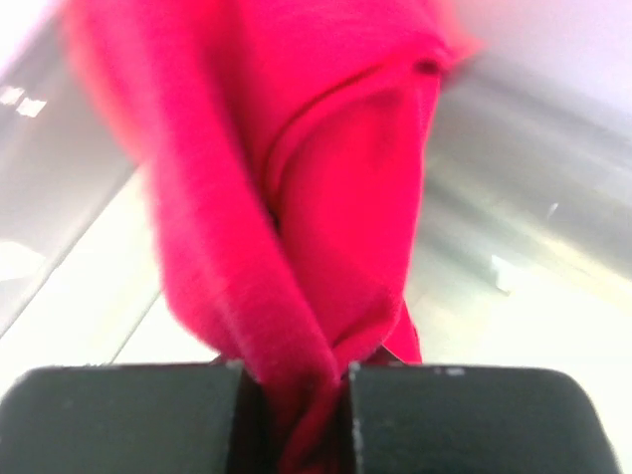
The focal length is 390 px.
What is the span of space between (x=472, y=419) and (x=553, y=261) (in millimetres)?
209

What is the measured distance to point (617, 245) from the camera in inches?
7.98

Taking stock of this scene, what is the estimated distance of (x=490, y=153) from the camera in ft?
0.740

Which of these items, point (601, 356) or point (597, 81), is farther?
point (597, 81)

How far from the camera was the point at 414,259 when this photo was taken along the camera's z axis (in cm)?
21.6

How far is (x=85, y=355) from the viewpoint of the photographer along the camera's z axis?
0.229 m

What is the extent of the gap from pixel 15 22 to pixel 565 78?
1.129 feet

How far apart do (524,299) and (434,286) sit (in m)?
0.046

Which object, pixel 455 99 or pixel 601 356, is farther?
pixel 455 99

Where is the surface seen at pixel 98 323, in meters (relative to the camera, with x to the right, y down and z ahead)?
(-0.132, 0.052, 0.233)

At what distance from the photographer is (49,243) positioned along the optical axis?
9.79 inches

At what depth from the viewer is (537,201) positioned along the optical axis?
214mm

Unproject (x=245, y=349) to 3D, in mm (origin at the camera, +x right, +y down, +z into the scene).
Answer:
(-15, 24, 84)

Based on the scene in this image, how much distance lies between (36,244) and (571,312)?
12.59 inches

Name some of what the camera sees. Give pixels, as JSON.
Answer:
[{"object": "crimson red t-shirt", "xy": [325, 207]}]

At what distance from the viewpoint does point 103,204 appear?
0.821ft

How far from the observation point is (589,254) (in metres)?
0.204

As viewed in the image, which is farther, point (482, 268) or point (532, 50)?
point (532, 50)
